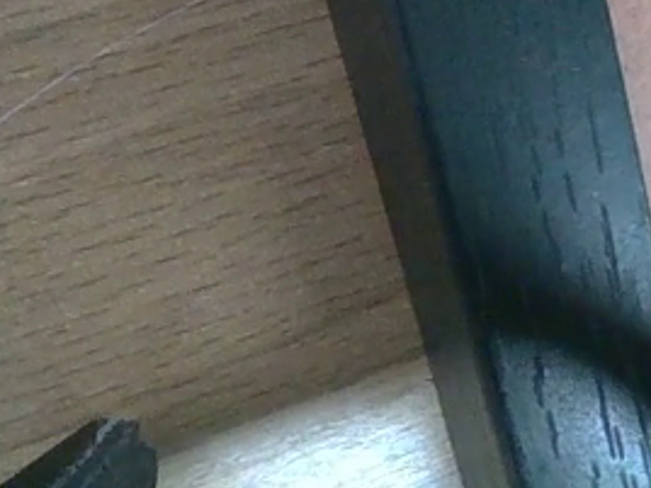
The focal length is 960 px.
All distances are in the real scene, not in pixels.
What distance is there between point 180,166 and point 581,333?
4.2 cm

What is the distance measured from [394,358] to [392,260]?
0.01 m

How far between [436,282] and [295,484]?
0.03m

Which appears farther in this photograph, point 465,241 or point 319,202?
point 319,202

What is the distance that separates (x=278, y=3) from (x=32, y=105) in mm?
25

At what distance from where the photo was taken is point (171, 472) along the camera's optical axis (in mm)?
106

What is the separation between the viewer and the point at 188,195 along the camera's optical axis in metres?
0.10

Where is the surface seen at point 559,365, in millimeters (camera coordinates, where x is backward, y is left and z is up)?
(-83, -20, -10)

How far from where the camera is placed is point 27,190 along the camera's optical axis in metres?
0.10

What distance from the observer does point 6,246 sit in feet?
0.32

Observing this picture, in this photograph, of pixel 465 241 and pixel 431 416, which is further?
pixel 431 416

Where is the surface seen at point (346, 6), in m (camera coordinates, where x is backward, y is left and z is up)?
(-0.085, -0.002, 0.022)

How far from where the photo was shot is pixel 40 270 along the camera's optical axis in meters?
0.10

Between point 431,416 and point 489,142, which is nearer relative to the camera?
point 489,142

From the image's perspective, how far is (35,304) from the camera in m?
0.10

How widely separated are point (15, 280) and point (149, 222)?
1.4 centimetres

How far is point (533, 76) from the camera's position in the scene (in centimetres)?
7.4

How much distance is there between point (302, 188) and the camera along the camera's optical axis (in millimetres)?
100

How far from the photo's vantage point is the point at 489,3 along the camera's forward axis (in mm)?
72

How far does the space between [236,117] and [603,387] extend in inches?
1.72

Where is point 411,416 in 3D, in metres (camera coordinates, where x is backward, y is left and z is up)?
(-0.110, -0.010, -0.019)
